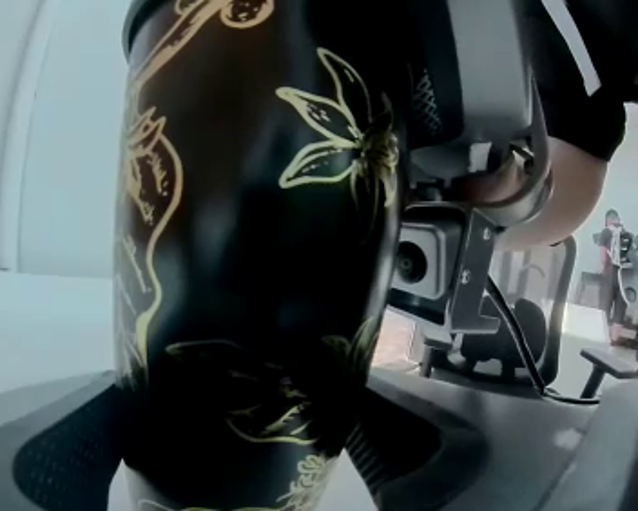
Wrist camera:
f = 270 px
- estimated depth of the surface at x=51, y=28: 27 centimeters
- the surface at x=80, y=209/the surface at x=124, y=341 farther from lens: the surface at x=80, y=209
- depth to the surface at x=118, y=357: 7 centimeters
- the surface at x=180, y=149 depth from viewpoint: 6 centimeters
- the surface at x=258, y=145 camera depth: 6 centimeters
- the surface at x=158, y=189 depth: 6 centimeters
